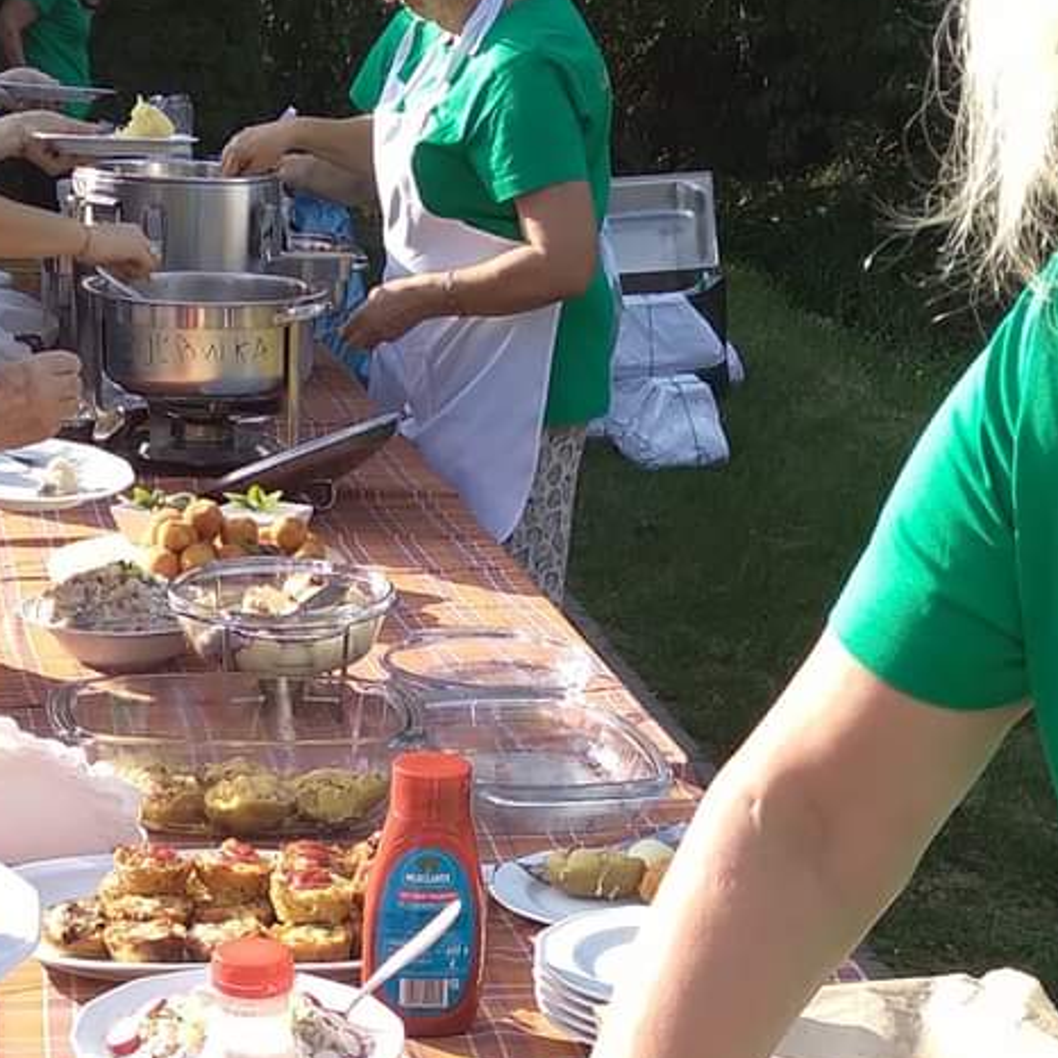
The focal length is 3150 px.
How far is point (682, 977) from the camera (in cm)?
158.2
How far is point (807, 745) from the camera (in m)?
1.621
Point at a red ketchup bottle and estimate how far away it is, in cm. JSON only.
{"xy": [427, 886], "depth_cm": 192.8}
